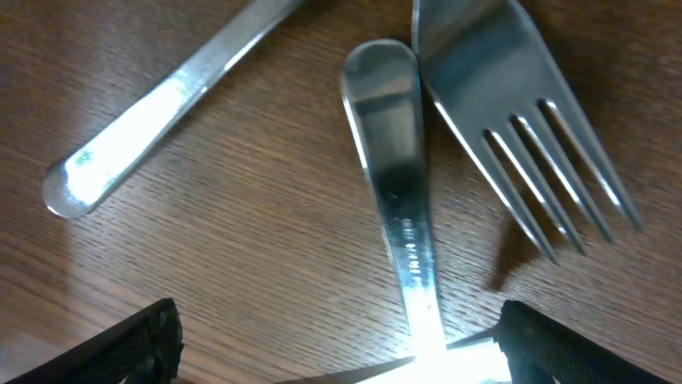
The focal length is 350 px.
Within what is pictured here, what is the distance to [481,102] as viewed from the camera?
0.086 m

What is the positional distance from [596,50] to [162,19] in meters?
0.112

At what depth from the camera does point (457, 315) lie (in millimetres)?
110

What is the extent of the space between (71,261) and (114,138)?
6.4 centimetres

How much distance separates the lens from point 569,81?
8.2 centimetres

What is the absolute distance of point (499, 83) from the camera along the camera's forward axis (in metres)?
0.084

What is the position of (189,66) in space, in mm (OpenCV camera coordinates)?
(-43, -36, 99)

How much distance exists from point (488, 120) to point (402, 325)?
7.1cm

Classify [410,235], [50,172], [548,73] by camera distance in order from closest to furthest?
[548,73] < [410,235] < [50,172]

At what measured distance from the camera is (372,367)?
12.4cm

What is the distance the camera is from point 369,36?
0.088 metres

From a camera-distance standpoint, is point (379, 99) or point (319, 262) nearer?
point (379, 99)

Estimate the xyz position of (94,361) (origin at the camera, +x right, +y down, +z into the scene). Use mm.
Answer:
(-45, 32, 63)

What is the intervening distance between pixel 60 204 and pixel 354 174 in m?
0.111

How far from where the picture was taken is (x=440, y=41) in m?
0.083

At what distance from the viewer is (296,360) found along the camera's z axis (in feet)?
0.428

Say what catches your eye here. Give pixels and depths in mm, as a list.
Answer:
- fork (481,75): 84 mm
- shiny handle (396,223): 101 mm

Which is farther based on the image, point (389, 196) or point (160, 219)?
point (160, 219)
